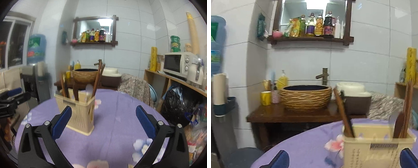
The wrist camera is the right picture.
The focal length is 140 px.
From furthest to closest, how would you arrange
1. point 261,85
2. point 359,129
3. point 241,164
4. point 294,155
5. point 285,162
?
point 261,85 → point 241,164 → point 294,155 → point 359,129 → point 285,162

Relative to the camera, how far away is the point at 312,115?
0.824m

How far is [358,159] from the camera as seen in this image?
211mm

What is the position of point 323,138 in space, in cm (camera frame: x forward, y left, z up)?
(50.5, -2.9, -20.9)

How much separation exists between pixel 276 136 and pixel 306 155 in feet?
2.480

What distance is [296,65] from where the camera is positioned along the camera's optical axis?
125.0 cm

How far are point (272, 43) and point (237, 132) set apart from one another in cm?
80.9

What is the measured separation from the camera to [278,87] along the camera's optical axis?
1182 millimetres

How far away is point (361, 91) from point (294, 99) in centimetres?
41.6

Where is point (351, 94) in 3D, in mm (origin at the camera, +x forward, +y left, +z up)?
(777, -212, -58)

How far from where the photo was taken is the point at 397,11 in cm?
118.8

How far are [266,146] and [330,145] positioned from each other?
1.977ft

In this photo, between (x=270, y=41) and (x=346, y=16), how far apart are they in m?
0.729

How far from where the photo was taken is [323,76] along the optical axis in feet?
3.813

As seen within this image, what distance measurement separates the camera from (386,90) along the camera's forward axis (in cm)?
127.7

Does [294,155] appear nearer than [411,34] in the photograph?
Yes

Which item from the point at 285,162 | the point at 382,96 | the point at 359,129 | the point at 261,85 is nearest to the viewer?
the point at 285,162

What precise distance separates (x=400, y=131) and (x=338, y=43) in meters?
1.137

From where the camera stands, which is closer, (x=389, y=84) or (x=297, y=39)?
(x=297, y=39)

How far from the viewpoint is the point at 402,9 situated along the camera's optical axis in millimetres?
1182

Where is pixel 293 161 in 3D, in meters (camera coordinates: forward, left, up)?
(0.365, 0.072, -0.227)

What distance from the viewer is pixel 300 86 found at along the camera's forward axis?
1.159 metres

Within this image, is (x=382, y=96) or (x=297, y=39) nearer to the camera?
(x=382, y=96)
